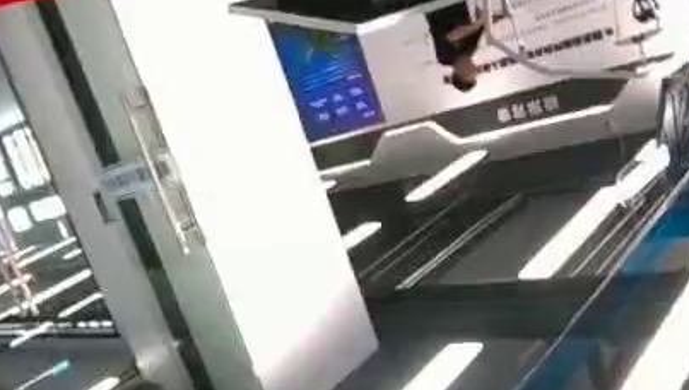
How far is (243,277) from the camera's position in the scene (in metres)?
3.507

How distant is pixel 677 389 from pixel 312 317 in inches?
69.08

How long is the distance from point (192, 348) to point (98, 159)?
1.074m

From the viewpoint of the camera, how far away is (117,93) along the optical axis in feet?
11.023

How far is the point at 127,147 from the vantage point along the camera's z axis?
3.460 meters

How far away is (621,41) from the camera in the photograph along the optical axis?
5.764 meters

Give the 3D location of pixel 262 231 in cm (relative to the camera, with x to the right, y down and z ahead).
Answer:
(-41.2, 18.4, 364.0)

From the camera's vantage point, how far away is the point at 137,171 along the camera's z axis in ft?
11.385

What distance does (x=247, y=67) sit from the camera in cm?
371.1

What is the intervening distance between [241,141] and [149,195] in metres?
0.522

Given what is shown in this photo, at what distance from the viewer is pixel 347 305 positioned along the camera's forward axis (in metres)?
4.070

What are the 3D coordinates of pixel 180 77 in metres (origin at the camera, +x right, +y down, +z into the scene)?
(-0.758, -0.535, 3.382)

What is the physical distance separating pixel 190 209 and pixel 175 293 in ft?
1.782

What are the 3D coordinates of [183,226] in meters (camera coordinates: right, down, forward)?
(-0.755, 0.149, 3.403)

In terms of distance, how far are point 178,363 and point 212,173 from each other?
1.111 meters

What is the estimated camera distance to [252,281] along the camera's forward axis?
354.3 centimetres

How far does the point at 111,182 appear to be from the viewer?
11.842ft
